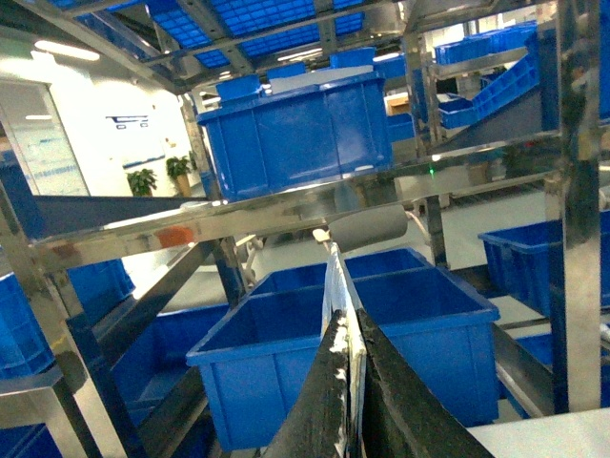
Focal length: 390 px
distance from camera to pixel column 26, row 385? (Unit: inches) A rough figure will do.

21 inches

distance from camera to the table seen at column 543, row 434? (Unit: inches) A rough figure will do.

18 inches

distance from camera to pixel column 225, row 150? (Unit: inches) A rough figure will do.

29 inches

distance from camera to pixel column 513, row 277? (Unit: inches) A rough figure will do.

40 inches

distance from camera to pixel column 311, row 391? (Unit: inches) A rough figure will do.

3 inches

distance from camera to pixel column 349, row 14? (Unit: inches) A rough figure will do.

33 inches

